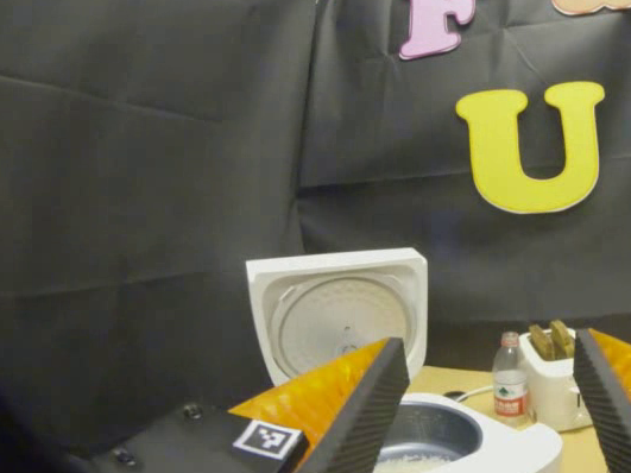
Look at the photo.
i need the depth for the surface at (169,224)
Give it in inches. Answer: 33.7
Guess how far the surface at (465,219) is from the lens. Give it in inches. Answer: 33.2
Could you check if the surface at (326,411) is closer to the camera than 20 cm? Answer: Yes.
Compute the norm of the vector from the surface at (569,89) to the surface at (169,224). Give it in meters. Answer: 0.988
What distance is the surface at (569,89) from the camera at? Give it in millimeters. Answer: 634
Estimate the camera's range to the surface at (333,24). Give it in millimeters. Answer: 1158
